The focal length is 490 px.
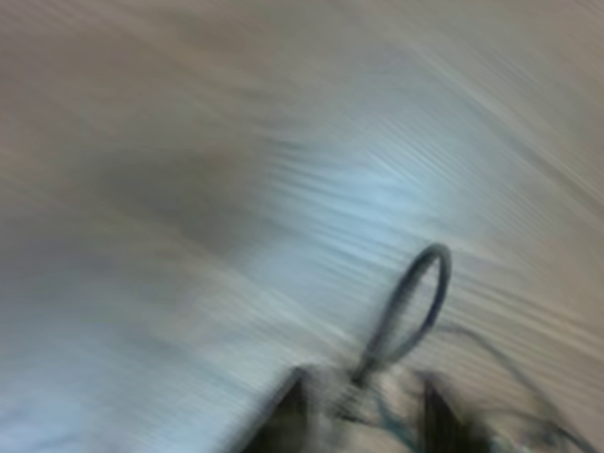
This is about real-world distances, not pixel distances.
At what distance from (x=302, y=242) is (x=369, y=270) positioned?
5.8cm

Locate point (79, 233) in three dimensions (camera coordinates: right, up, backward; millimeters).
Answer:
(-151, -4, -357)

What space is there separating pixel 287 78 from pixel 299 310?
17.5cm

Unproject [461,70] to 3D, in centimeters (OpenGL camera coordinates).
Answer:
(12.7, 12.4, -36.9)

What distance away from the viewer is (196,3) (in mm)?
345

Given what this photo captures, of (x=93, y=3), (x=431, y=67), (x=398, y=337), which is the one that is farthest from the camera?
(x=398, y=337)

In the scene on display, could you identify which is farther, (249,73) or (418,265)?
(418,265)

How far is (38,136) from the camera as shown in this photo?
347mm

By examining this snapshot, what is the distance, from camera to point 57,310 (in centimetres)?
36.2

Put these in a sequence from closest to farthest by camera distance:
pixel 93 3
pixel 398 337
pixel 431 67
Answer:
pixel 93 3
pixel 431 67
pixel 398 337

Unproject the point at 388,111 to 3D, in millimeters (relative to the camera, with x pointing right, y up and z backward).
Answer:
(67, 89, -367)

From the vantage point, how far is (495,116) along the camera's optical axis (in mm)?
376

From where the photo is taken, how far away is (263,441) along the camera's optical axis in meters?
0.066

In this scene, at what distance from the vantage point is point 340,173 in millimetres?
369

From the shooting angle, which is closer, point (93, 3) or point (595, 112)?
point (93, 3)

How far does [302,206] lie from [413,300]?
0.119 meters

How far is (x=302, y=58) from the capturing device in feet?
1.170

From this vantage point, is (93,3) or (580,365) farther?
(580,365)

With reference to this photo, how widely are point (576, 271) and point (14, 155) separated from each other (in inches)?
17.44

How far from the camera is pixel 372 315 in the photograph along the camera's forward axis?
385 millimetres

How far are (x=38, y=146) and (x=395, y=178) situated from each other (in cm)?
25.0

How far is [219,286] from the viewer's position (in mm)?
370

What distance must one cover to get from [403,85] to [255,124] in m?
0.116
